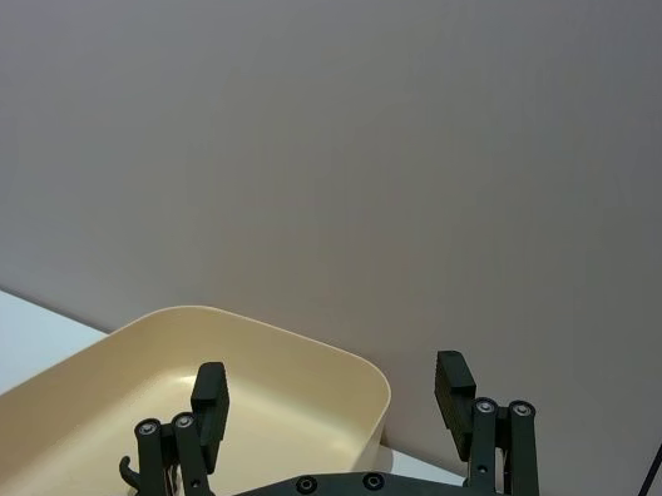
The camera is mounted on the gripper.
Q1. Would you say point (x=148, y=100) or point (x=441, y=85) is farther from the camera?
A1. Point (x=148, y=100)

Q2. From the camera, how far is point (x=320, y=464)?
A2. 16.1in

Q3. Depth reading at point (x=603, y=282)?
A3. 13.0in

